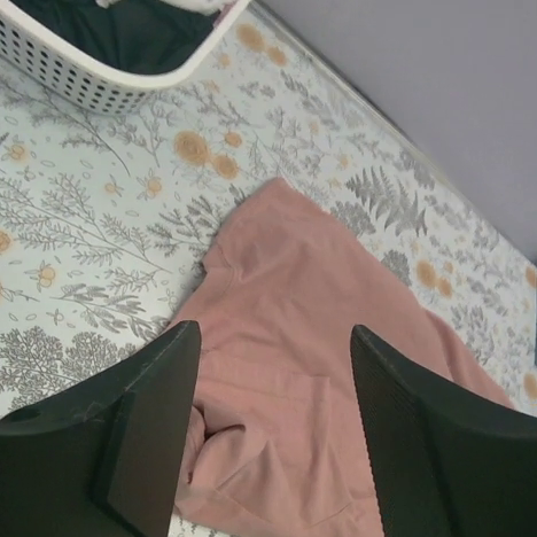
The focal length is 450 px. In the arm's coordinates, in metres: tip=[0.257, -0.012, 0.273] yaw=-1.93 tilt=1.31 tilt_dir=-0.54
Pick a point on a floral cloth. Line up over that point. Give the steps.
Floral cloth: pixel (69, 223)
Going straight down, the gripper lands at: (87, 402)
Error right in the image ≈ -0.038 m
Error up in the image ≈ 0.144 m
Image right, in the arm's axes = (cos(yaw), sin(yaw)) = (cos(-1.93), sin(-1.93)) = (-0.352, -0.936)
Image up, in the arm's axes = (-sin(yaw), cos(yaw)) = (0.936, -0.352)
Move = error right × image right + error up × image up = -0.038 × (-0.352, -0.936) + 0.144 × (0.936, -0.352) = (0.148, -0.015) m
Goal = tip + move = (0.257, -0.012) + (0.148, -0.015) = (0.405, -0.027) m
Distance to move = √(0.148² + (-0.015)²) = 0.149 m
Lined up already (within 0.02 m)? 0.149 ≥ 0.02, so no
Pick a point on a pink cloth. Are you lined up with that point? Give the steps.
Pink cloth: pixel (275, 473)
Going straight down, the gripper lands at: (87, 402)
Error right in the image ≈ 0.153 m
Error up in the image ≈ -0.051 m
Image right, in the arm's axes = (cos(yaw), sin(yaw)) = (cos(-1.93), sin(-1.93)) = (-0.352, -0.936)
Image up, in the arm's axes = (-sin(yaw), cos(yaw)) = (0.936, -0.352)
Move = error right × image right + error up × image up = 0.153 × (-0.352, -0.936) + (-0.051) × (0.936, -0.352) = (-0.102, -0.125) m
Goal = tip + move = (0.257, -0.012) + (-0.102, -0.125) = (0.155, -0.137) m
Distance to move = √((-0.102)² + (-0.125)²) = 0.161 m
Lined up (within 0.02 m)? 0.161 ≥ 0.02, so no
